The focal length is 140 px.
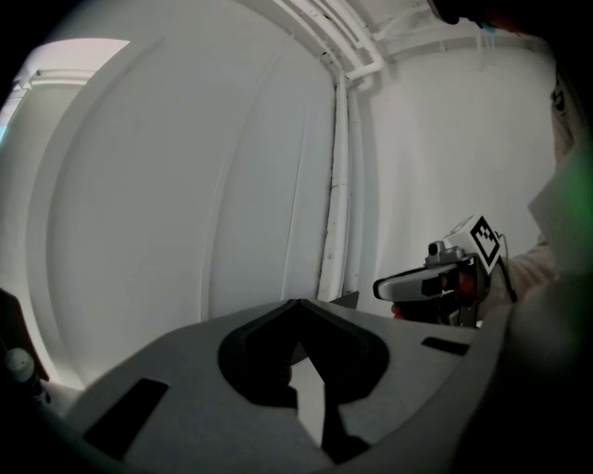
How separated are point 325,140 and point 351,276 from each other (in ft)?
2.670

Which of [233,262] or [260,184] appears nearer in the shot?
[233,262]

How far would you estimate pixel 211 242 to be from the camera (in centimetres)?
35.9

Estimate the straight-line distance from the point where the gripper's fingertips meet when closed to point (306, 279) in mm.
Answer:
550

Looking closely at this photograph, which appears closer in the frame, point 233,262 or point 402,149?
point 233,262

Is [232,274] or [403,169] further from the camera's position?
[403,169]

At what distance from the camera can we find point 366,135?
3.540 feet

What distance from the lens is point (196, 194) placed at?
324 mm

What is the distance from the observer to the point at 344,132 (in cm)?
73.8

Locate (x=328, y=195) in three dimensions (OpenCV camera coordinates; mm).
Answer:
(172, -218, 736)

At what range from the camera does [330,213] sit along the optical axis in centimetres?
71.5

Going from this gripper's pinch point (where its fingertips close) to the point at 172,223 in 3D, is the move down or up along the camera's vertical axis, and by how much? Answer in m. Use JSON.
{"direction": "up", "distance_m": 0.084}

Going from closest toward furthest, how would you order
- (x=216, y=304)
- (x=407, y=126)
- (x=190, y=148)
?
(x=190, y=148) → (x=216, y=304) → (x=407, y=126)

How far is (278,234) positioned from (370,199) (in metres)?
0.872

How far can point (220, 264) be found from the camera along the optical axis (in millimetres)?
378

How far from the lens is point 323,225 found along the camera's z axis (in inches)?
28.03

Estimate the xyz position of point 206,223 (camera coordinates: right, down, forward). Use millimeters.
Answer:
(-251, -34, 347)

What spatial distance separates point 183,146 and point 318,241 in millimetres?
641

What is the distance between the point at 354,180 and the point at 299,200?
0.482 m

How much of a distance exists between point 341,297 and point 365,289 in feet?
1.614

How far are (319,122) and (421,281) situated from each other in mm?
902

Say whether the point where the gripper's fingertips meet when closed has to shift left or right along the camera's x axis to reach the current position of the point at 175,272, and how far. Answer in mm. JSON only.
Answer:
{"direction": "left", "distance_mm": 324}

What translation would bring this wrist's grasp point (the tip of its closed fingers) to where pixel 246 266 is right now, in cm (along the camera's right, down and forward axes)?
(-17.2, 4.7, 32.8)

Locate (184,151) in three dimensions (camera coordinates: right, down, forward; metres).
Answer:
(-0.305, -0.231, 0.286)

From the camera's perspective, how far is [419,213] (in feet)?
2.532

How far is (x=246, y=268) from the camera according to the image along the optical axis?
0.438 m

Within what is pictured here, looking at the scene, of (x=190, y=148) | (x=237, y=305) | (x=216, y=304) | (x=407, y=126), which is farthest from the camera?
(x=407, y=126)
